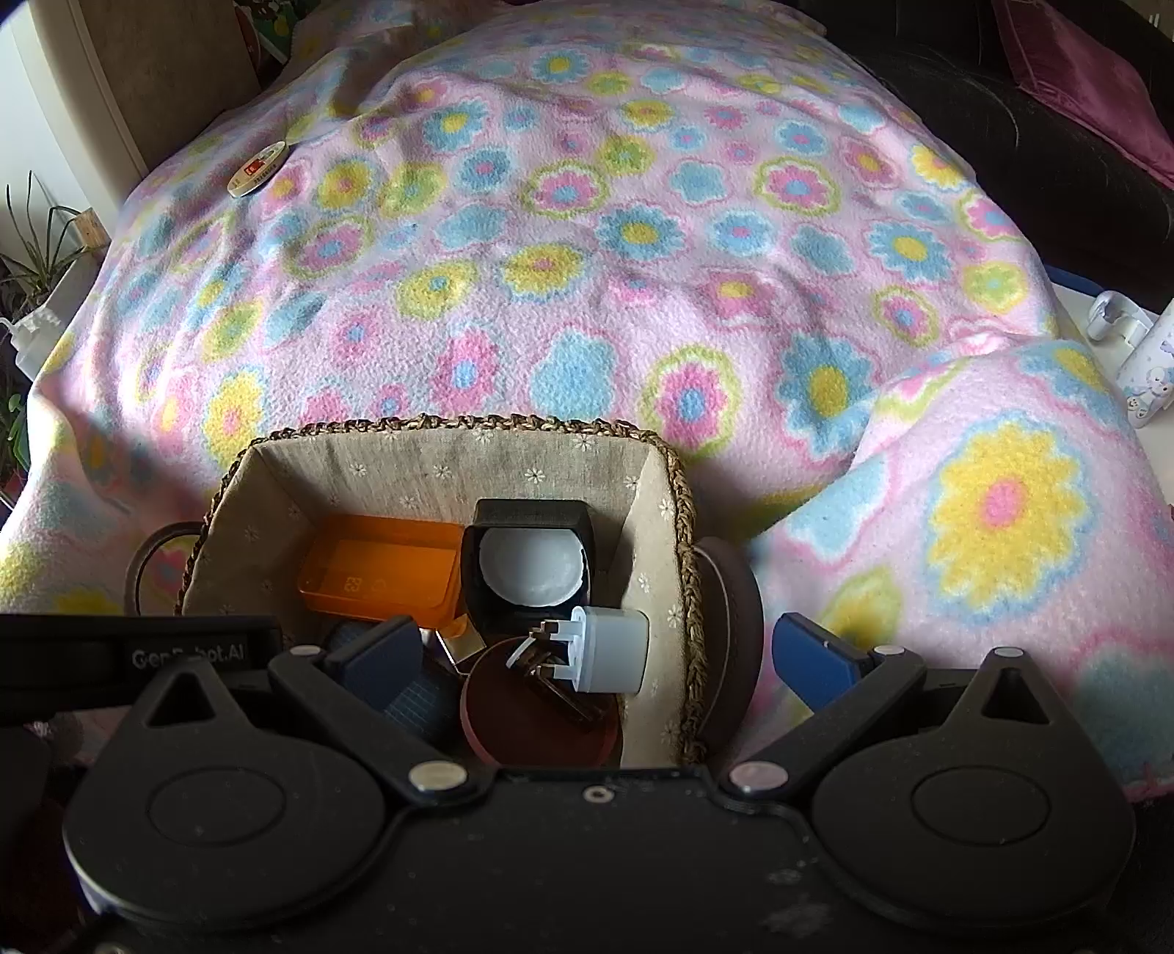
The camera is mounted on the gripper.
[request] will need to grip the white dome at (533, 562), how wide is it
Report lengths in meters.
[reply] 0.053 meters.
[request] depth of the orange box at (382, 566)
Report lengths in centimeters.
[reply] 26.9 centimeters.
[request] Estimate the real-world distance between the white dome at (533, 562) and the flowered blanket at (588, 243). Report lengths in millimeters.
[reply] 207 millimeters.
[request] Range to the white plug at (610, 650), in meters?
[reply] 0.223 meters.
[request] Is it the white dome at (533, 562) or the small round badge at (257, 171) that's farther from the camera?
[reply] The small round badge.
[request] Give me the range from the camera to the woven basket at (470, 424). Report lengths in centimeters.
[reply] 24.6 centimeters.
